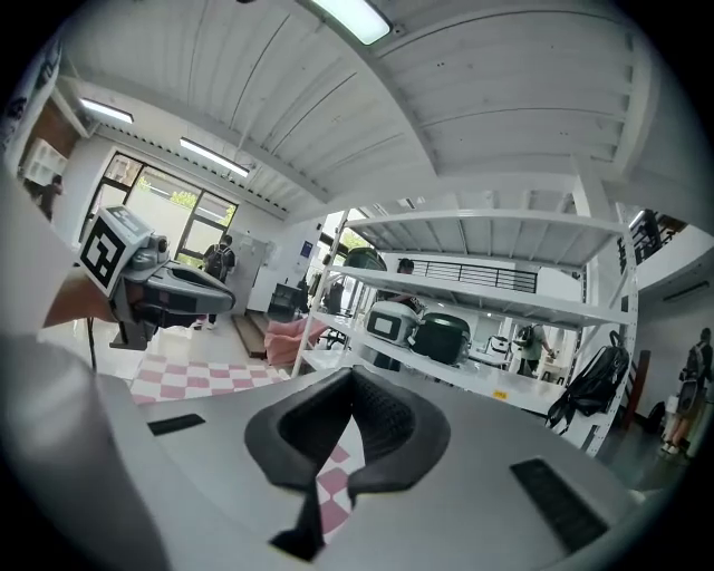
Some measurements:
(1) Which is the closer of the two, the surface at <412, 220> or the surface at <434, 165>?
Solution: Pretty sure it's the surface at <412, 220>.
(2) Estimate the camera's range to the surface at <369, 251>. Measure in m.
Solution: 1.41 m.
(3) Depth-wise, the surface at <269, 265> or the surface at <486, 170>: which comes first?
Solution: The surface at <486, 170> is closer to the camera.
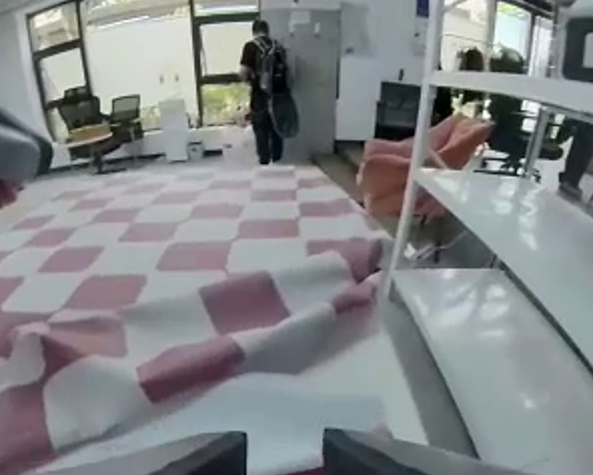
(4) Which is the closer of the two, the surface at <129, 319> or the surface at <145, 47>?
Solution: Pretty sure it's the surface at <129, 319>.
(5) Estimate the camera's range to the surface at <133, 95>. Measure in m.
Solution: 3.35 m.
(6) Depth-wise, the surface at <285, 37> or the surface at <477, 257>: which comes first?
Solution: The surface at <477, 257> is closer to the camera.
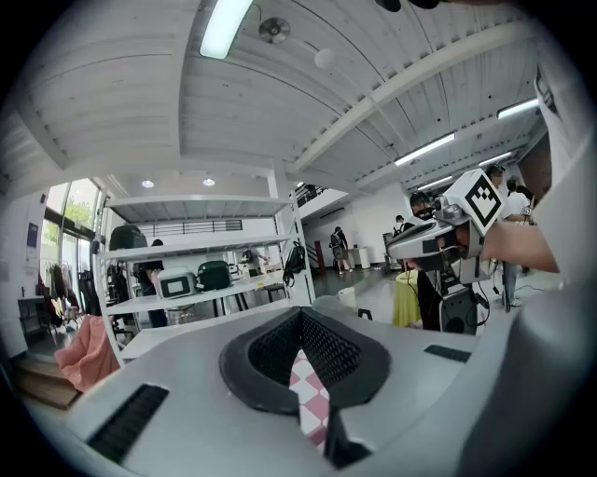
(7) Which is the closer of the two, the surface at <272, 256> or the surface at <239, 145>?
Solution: Pretty sure it's the surface at <239, 145>.
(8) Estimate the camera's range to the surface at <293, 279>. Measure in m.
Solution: 1.39 m.
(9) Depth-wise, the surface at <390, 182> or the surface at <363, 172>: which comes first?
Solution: The surface at <363, 172> is closer to the camera.
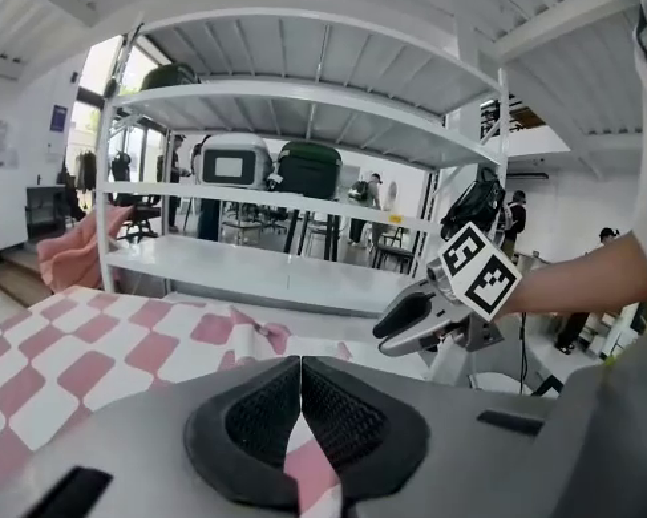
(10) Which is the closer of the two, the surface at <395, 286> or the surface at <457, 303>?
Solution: Pretty sure it's the surface at <457, 303>.
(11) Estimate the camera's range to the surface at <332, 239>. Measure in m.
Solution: 1.88 m.
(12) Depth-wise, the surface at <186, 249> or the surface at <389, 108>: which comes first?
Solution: The surface at <389, 108> is closer to the camera.
